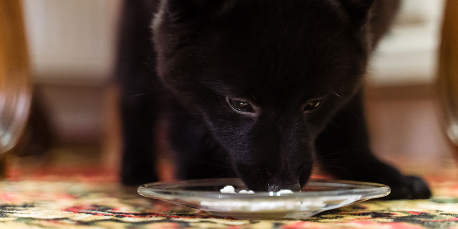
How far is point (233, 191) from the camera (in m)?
0.606
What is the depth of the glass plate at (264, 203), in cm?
54.5
